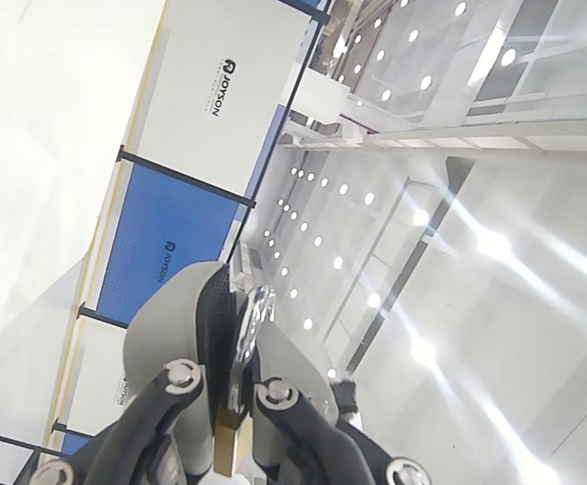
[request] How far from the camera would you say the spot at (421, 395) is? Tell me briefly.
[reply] Maybe 806 cm.
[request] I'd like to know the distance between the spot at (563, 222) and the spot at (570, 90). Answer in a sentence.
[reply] My estimate is 228 cm.
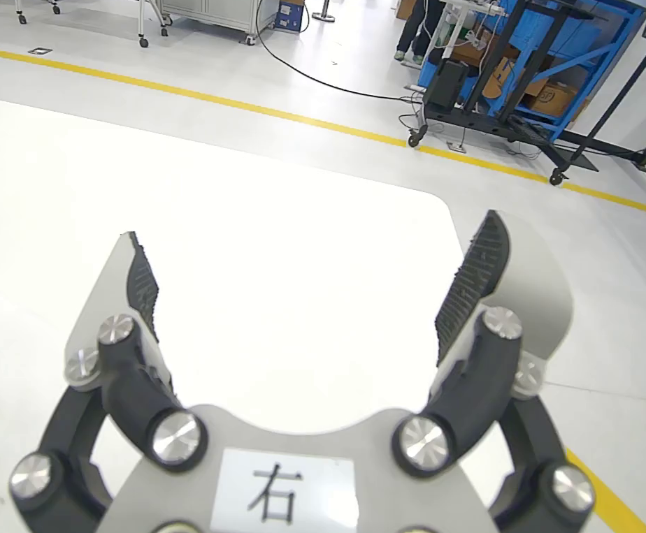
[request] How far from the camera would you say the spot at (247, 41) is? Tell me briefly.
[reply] Maybe 269 cm.
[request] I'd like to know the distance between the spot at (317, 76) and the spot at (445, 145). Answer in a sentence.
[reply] My estimate is 117 cm.
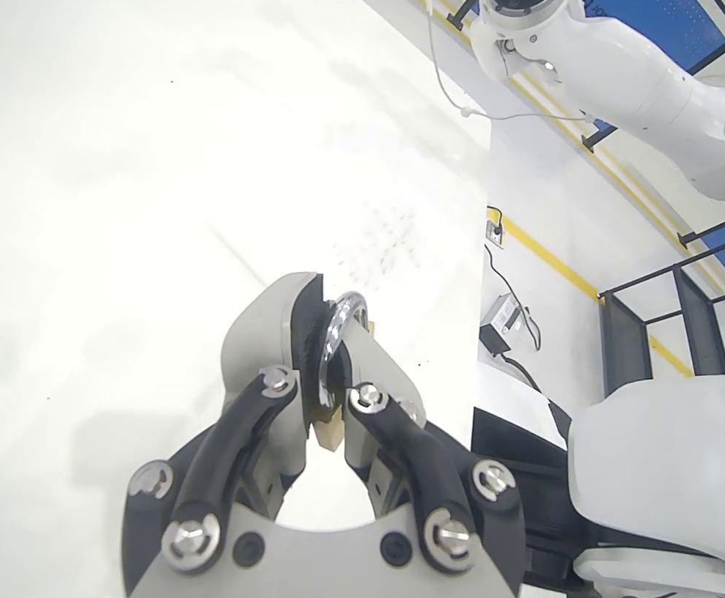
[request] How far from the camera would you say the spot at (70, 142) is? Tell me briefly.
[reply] Maybe 23 cm.
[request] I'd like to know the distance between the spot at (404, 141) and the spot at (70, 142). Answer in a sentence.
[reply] My estimate is 36 cm.
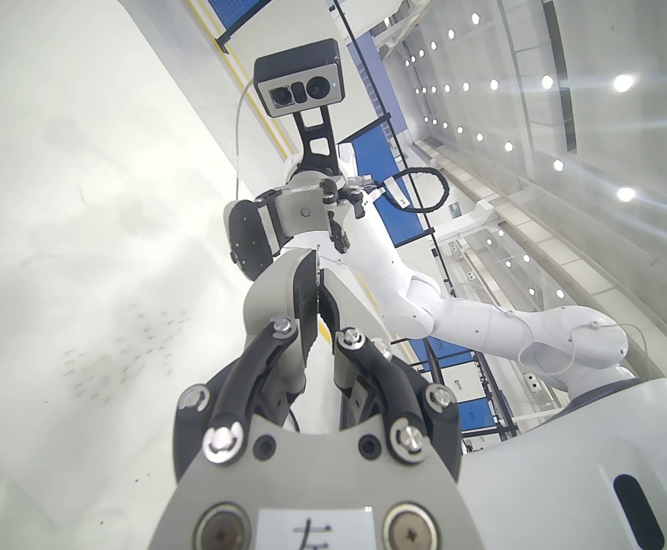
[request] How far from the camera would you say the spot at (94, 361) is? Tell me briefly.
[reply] Maybe 22 cm.
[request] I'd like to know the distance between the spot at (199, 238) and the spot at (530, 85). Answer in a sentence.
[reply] My estimate is 599 cm.
